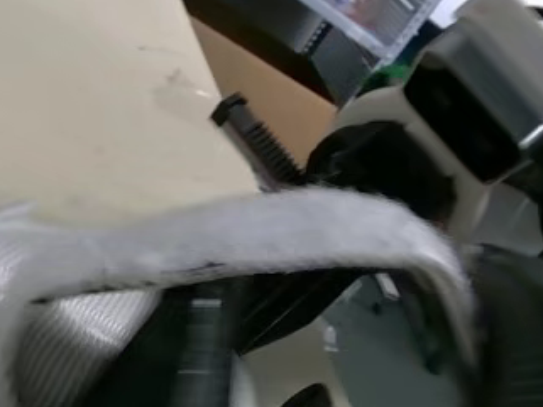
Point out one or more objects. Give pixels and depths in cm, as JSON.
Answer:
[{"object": "sandal strap", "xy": [261, 237], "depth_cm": 7.9}]

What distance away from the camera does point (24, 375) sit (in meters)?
0.08

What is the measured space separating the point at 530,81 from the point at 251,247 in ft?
0.44

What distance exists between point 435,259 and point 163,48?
1.386ft

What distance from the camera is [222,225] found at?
0.08 m

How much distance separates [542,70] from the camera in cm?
18.3

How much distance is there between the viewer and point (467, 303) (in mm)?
82

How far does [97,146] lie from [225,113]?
0.10 m

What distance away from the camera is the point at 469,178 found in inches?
7.96

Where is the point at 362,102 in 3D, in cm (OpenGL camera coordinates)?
(3.1, 3.5, -22.6)

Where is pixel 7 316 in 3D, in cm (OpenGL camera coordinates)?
(-3.3, -1.4, -8.3)

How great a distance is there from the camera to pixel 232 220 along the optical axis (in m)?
0.08

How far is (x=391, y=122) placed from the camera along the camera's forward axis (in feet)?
0.69

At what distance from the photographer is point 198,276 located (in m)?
0.08
